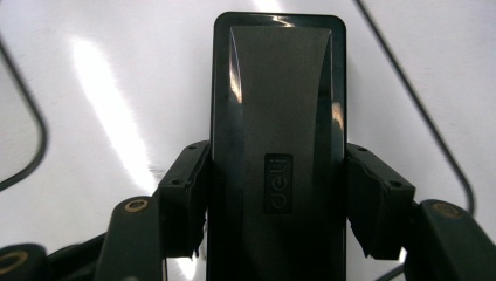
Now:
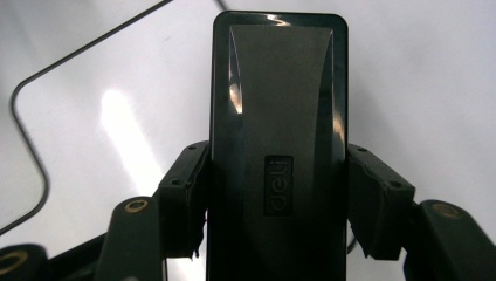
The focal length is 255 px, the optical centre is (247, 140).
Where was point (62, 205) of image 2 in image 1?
[67, 165]
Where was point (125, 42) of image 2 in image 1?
out of view
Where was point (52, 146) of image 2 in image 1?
[51, 82]
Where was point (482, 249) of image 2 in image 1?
on the gripper
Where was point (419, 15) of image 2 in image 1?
out of view
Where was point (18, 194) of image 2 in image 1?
[0, 149]
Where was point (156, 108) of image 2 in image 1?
[203, 35]
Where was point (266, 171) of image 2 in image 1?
moved
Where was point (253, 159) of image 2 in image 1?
moved
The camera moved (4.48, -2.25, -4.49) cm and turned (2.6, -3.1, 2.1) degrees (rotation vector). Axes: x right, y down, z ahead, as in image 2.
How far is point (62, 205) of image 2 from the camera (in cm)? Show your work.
Same point in image 1: (67, 165)
Lens distortion: small
Corrected for the turn = (67, 165) rotated by (-2.6, 3.1, -2.1) degrees = (87, 182)
Disparity in x = 87 − 62 = 25 px
Pixels from centre = 87 − 247 = -160 px
Depth = (focal length × move right − pixels from centre × move ahead) / disparity = (255 × 4.48 − (-160) × (-4.49)) / 25 = (1142.4 − 718.4) / 25 = 424 / 25 = 17.0 cm
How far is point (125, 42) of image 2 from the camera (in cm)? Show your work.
Same point in image 1: out of view, so can't triangulate
Depth by eye ≈ 17.5 cm
